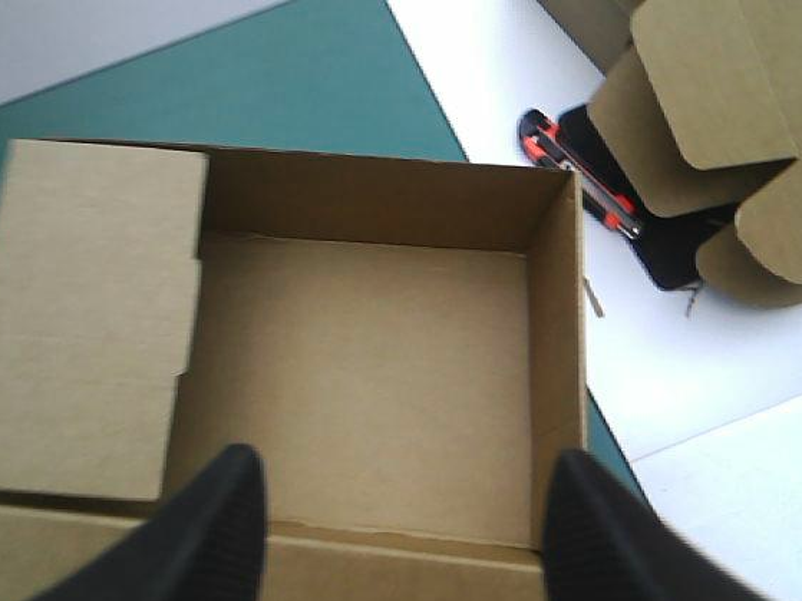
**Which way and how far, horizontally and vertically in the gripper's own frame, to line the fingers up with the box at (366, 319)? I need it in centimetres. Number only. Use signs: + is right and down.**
[-2.2, 8.4]

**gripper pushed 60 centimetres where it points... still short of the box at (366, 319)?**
No

